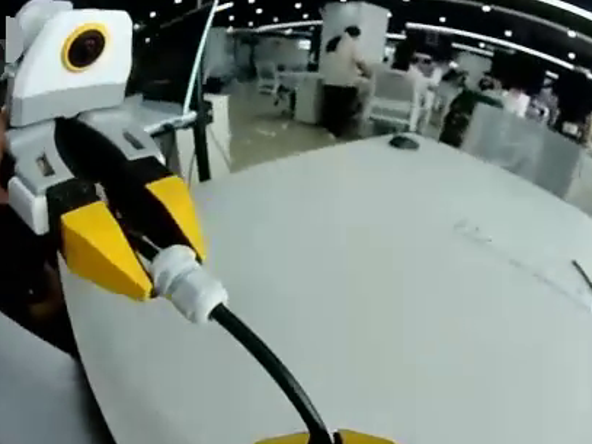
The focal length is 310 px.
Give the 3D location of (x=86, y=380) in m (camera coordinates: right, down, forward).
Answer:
(-0.232, 0.155, 0.243)

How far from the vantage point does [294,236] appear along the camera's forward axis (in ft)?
1.50

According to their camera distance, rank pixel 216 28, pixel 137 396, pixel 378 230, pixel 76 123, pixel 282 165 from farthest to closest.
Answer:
1. pixel 216 28
2. pixel 282 165
3. pixel 378 230
4. pixel 137 396
5. pixel 76 123

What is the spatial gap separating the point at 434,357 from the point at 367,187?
0.41m

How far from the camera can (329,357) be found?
27.4 centimetres

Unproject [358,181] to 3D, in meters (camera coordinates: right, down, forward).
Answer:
(0.132, -0.090, 0.648)

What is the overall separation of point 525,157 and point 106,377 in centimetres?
120.8

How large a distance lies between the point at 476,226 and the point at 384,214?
0.609 feet

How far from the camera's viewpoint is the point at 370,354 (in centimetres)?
27.6

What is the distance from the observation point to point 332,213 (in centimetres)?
52.0

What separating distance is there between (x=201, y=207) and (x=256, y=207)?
101mm

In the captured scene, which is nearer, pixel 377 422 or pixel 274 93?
pixel 377 422

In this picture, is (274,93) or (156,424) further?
(274,93)

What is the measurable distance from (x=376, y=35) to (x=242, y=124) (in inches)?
107.87

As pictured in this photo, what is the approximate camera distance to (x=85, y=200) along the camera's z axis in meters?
0.11

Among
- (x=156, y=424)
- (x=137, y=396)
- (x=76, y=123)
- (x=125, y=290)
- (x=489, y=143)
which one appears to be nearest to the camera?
(x=125, y=290)

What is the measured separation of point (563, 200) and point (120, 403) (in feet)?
3.99

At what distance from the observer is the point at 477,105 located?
932 mm

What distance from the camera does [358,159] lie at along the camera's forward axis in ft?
2.57

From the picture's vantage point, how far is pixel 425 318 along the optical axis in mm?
317

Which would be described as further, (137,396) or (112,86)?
(137,396)

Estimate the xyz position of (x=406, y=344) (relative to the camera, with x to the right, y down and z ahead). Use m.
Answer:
(0.115, 0.124, 0.285)

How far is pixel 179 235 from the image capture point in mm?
124
